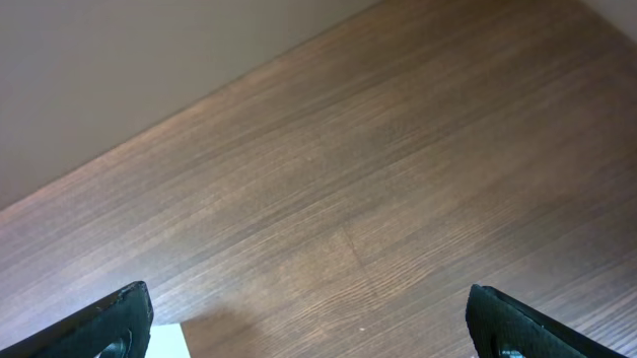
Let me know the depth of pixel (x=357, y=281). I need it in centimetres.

39.4

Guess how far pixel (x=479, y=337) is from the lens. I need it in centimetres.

9.1

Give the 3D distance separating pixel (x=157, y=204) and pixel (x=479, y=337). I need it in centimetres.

45.9

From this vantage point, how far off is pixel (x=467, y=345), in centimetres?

35.6

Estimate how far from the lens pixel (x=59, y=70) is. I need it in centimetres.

37.3

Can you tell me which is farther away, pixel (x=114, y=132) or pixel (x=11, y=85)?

pixel (x=114, y=132)

